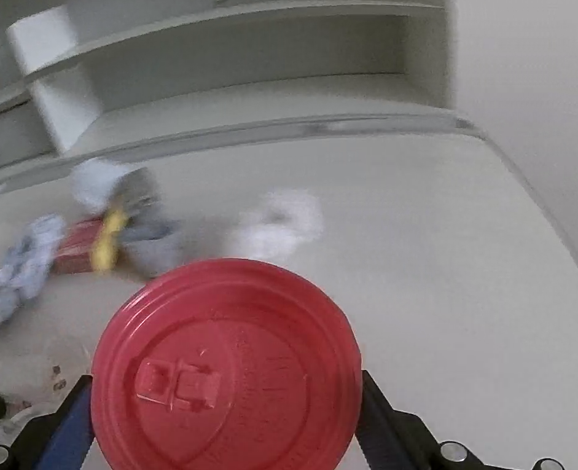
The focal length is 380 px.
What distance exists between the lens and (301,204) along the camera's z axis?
9.67 inches

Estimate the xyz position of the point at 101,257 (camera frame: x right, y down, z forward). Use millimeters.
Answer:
(-125, 13, 232)

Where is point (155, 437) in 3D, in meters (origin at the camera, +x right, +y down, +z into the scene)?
(-0.036, 0.057, 0.091)

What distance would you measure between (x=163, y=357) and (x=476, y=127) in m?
0.378

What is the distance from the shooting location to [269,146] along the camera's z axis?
35.9 centimetres

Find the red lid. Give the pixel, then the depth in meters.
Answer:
(225, 392), 0.100 meters

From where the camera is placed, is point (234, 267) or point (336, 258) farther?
point (336, 258)

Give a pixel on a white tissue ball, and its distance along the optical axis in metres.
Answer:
(284, 223), 0.241 metres

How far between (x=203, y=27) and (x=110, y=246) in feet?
0.776

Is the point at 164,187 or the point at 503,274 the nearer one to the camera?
the point at 503,274

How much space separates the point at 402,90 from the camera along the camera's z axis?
442 millimetres

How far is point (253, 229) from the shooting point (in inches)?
8.81

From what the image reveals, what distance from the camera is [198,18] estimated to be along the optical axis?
344mm

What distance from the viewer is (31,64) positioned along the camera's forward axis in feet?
1.252

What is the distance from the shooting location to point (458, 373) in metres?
0.166

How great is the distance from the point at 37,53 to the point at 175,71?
7.83 inches

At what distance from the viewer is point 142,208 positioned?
26.4 centimetres

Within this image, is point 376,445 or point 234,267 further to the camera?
point 234,267

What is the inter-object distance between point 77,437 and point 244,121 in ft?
1.255
